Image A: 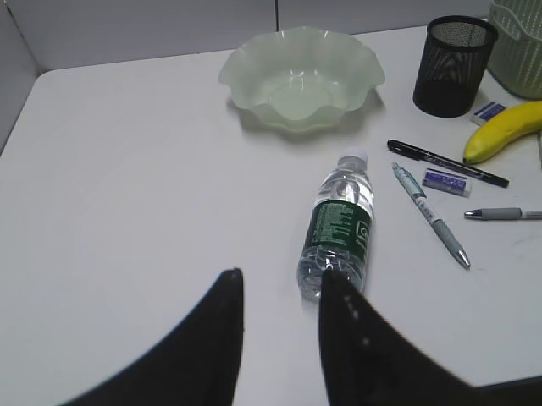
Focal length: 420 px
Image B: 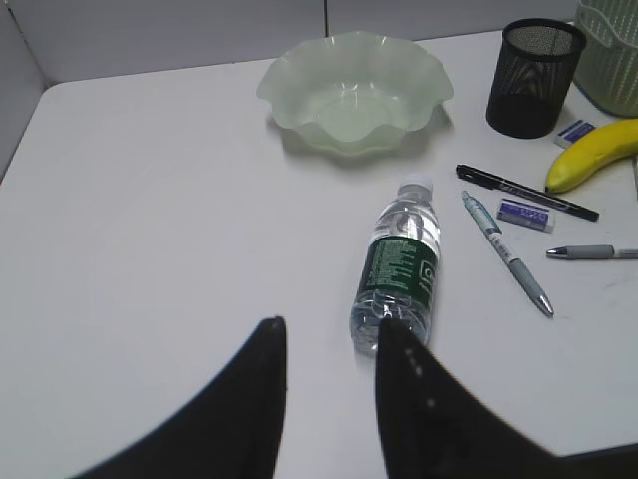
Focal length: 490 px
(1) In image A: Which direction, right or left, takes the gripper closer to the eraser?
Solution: right
